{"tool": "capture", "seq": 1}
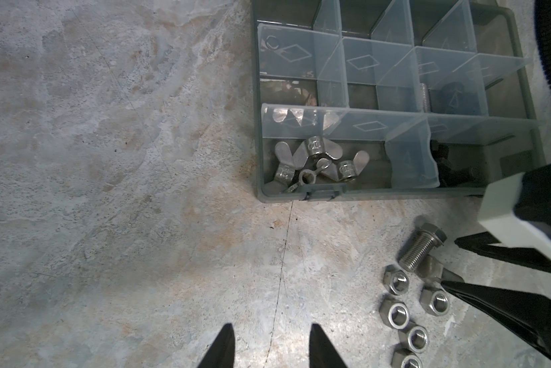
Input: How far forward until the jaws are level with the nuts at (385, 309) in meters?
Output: 0.093
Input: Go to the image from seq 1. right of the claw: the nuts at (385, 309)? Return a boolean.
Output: True
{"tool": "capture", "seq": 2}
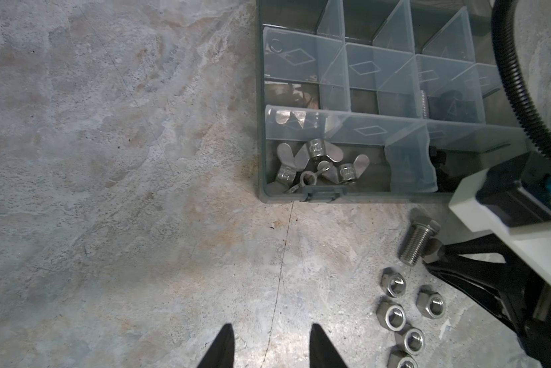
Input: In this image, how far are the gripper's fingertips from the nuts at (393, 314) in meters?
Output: 0.193
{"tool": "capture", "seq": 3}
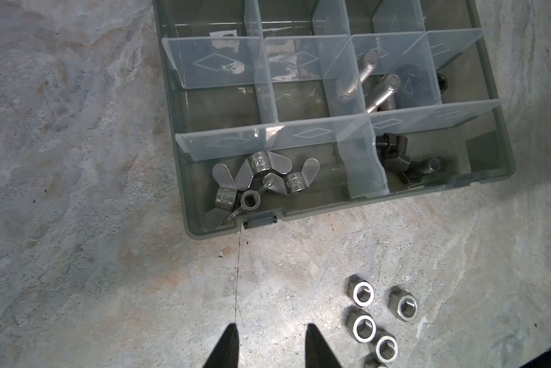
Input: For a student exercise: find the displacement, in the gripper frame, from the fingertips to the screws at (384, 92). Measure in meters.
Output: right by 0.101; up by 0.082; forward by 0.156
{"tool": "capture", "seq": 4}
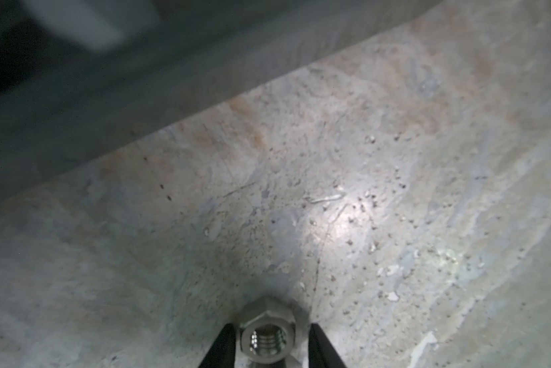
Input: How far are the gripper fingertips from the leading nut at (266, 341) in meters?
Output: 0.003
